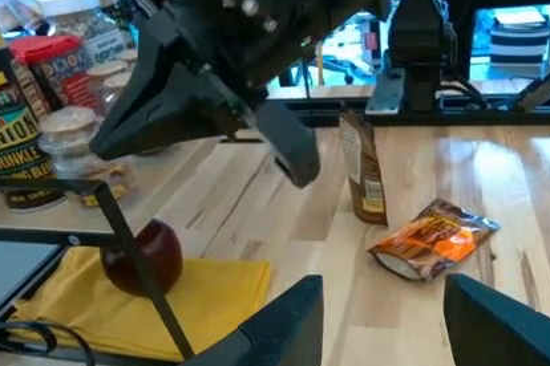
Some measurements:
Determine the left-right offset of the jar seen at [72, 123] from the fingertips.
166mm left

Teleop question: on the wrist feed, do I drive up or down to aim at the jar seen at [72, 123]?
up

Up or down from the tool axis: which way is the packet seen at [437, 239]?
down

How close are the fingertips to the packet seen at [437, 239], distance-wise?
329mm

